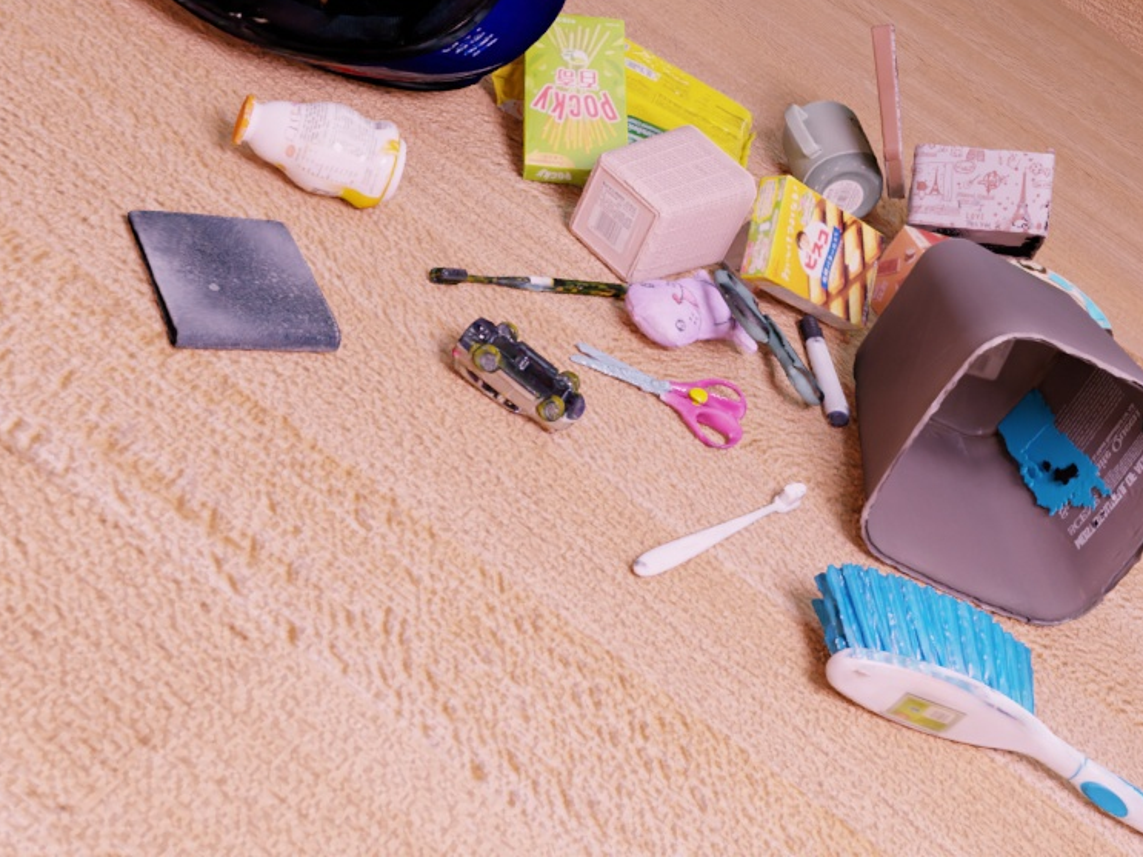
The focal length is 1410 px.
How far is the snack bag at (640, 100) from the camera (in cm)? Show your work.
Opposite edges: (523, 140), (751, 115)
Actual span across the view ≈ 20.6 cm
Apparent span = √((751 − 523)² + (140 − 115)²) = 229 px
Depth = focal length × actual span / apparent span = 1410 × 20.6 / 229 = 126.8 cm
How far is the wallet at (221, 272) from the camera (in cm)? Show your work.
Opposite edges: (127, 214), (339, 346)
Actual span across the view ≈ 14.7 cm
Apparent span = √((339 − 127)² + (346 − 214)²) = 250 px
Depth = focal length × actual span / apparent span = 1410 × 14.7 / 250 = 82.9 cm
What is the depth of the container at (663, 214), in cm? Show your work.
Opposite edges: (575, 207), (753, 205)
Actual span across the view ≈ 13.9 cm
Apparent span = √((753 − 575)² + (207 − 205)²) = 178 px
Depth = focal length × actual span / apparent span = 1410 × 13.9 / 178 = 110.1 cm
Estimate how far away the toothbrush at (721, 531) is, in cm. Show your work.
Opposite edges: (634, 572), (806, 490)
Actual span across the view ≈ 12.0 cm
Apparent span = √((806 − 634)² + (572 − 490)²) = 191 px
Depth = focal length × actual span / apparent span = 1410 × 12.0 / 191 = 88.6 cm
